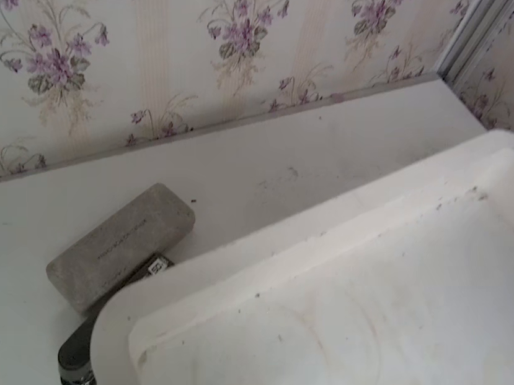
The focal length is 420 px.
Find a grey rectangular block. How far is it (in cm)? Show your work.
Position in the image: (152, 223)
Edges: (60, 292), (181, 200)
Size in the image = √((181 - 60)² + (292 - 200)²) = 152 px
Actual size ≈ 16.0 cm
Depth = focal length × actual size / size in the image = 420 × 16.0 / 152 = 44.2 cm
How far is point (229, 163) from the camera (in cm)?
57.9
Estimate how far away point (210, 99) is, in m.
0.602
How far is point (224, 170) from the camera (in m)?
0.571
